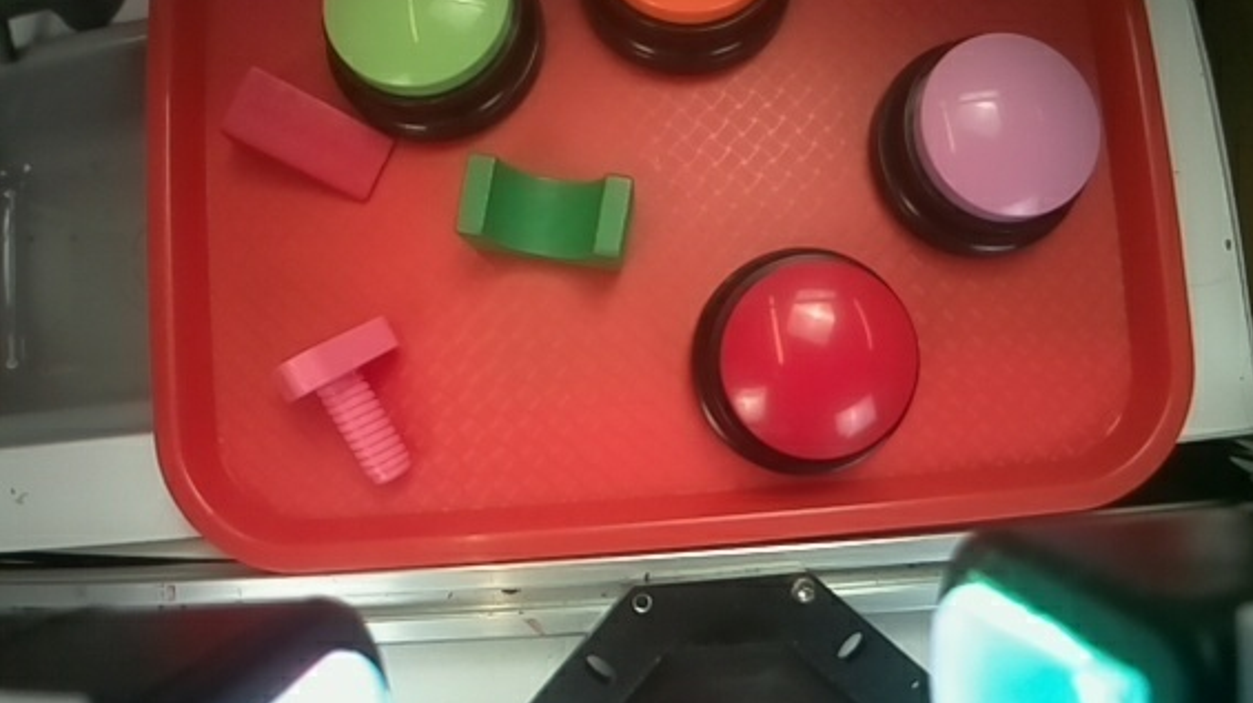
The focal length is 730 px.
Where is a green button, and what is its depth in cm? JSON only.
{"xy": [424, 12], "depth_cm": 25.0}
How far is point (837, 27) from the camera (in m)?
0.29
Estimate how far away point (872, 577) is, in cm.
27.8
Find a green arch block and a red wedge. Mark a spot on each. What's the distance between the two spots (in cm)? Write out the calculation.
Green arch block: pixel (546, 209), depth ≈ 26.4 cm
Red wedge: pixel (304, 134), depth ≈ 27.2 cm
Gap across the image ≈ 10.0 cm
Depth gap = 27.2 − 26.4 = 0.8 cm
Straight-line distance = √(gap across the image² + depth gap²) = √(10.0² + 0.8²) = 10.0 cm
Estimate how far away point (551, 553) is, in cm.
27.4
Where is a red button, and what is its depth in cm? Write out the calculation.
Position in the image: (812, 353)
Edges: (705, 411), (905, 311)
Size in pixels = √((905 − 705)² + (411 − 311)²) = 224 px
Real size ≈ 8.1 cm
Distance = focal length × real size / size in pixels = 730 × 8.1 / 224 = 26.4 cm
